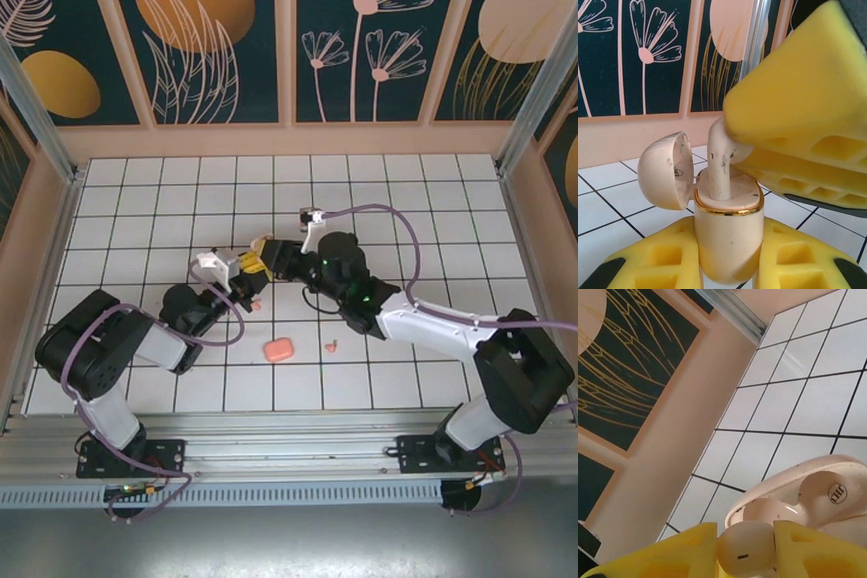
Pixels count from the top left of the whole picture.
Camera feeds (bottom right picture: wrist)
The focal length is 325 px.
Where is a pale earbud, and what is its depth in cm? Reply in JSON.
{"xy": [742, 548], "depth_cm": 8.5}
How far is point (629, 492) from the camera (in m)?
0.637
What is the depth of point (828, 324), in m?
0.554
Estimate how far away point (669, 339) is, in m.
0.686
